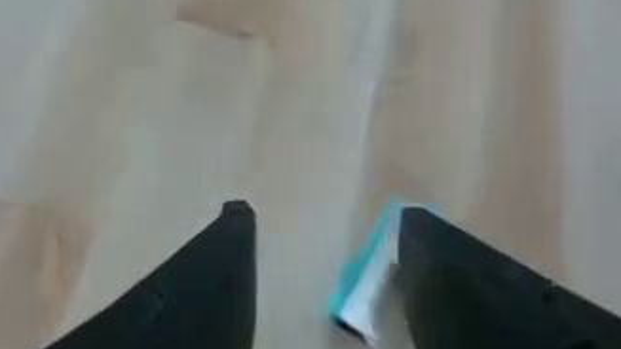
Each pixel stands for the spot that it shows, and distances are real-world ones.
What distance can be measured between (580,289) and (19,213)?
0.678 ft

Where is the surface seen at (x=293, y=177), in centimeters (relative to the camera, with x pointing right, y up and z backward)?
(-0.7, -0.1, -23.7)

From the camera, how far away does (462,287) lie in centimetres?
8.0

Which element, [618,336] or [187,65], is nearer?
[618,336]

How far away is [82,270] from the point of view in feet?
0.711

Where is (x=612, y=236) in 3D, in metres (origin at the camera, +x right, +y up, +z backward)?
(0.114, -0.023, -0.242)

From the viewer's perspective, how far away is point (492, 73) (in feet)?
0.865

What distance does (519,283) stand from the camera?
78 mm

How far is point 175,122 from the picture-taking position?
24.1 cm

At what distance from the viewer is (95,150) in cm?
23.3

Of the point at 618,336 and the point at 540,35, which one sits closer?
the point at 618,336

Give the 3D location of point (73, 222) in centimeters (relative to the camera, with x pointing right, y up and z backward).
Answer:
(-8.7, -1.8, -22.2)

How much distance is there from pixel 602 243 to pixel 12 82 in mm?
239

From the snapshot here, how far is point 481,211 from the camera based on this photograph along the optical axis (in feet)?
0.787

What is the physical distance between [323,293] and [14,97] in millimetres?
144

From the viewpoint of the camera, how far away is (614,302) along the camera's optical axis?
23.2cm

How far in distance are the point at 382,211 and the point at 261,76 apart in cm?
7.4

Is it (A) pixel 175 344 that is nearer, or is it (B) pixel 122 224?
(A) pixel 175 344

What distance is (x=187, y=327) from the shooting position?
0.065 meters

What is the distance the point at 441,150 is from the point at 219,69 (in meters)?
0.096

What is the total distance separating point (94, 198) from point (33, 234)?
25mm
